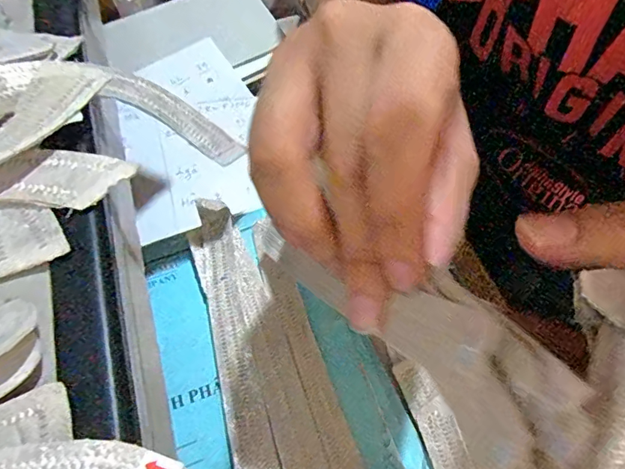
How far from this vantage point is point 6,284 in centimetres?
17.5

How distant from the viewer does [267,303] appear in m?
0.27

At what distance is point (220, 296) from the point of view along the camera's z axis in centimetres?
27.3

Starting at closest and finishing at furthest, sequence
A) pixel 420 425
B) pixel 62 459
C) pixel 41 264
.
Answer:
pixel 62 459, pixel 41 264, pixel 420 425

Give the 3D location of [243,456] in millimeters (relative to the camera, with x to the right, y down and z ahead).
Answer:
(-32, 107, 220)

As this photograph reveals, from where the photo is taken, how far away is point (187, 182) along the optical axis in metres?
0.34

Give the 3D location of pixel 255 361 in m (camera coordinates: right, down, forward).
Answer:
(-0.030, 0.069, 0.251)

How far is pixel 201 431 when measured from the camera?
239 millimetres

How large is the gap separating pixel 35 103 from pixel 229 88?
0.18 meters

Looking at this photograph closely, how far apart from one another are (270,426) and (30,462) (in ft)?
0.38

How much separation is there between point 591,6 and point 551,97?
2.14 inches

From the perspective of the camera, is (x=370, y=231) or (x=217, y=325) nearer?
(x=370, y=231)

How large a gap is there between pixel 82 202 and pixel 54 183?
0.050 feet

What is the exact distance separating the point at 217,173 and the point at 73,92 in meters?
0.14

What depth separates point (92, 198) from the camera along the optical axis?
19.0cm

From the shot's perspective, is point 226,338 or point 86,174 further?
point 226,338

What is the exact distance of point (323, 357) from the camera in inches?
9.63

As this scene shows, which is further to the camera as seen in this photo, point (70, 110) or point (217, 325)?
point (217, 325)

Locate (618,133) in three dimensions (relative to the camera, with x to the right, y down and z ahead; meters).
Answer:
(0.155, -0.051, 0.222)

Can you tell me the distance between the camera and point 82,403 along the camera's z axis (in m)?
0.15

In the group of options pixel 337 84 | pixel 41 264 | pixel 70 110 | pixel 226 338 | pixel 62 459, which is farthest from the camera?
pixel 226 338

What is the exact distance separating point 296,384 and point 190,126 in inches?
5.90

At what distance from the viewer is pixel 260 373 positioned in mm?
247
